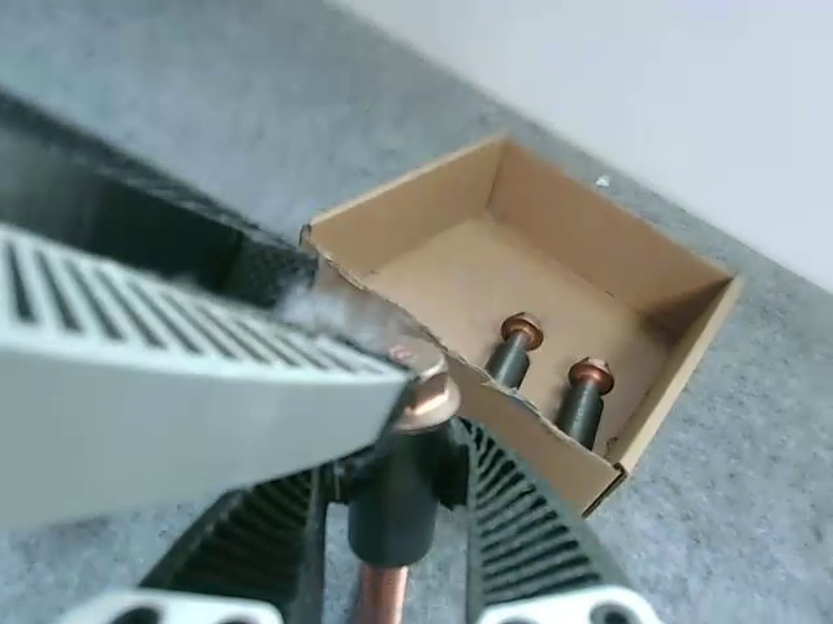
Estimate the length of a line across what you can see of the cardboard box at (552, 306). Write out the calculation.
True span ≈ 15.3 cm
Endpoints: (399, 179), (671, 405)
Apparent span = √((671 − 399)² + (405 − 179)²) = 354 px
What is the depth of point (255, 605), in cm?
7.4
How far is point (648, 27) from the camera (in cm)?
40.9
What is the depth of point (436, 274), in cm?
31.4
